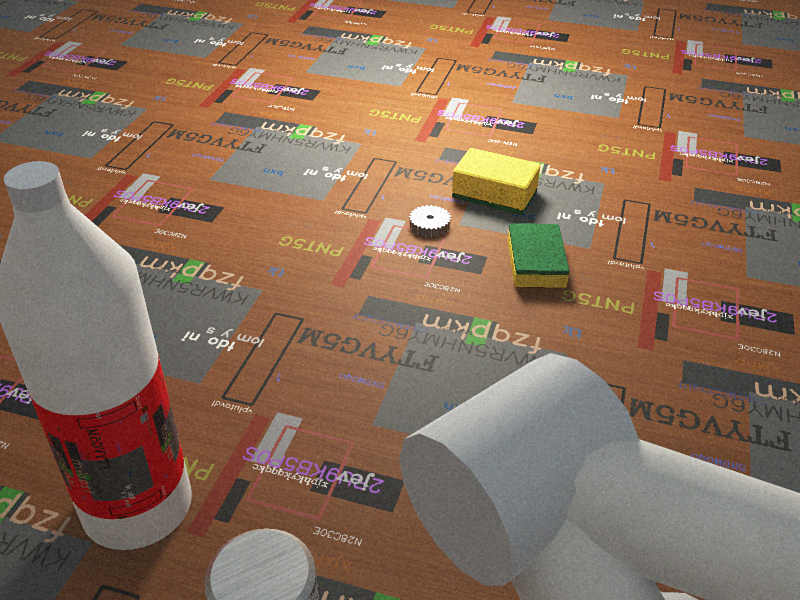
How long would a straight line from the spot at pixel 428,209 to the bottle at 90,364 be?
approximately 536 millimeters

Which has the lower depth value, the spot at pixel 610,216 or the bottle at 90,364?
the bottle at 90,364

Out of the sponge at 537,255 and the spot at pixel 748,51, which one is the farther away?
the spot at pixel 748,51

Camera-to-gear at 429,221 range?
approximately 968 millimeters

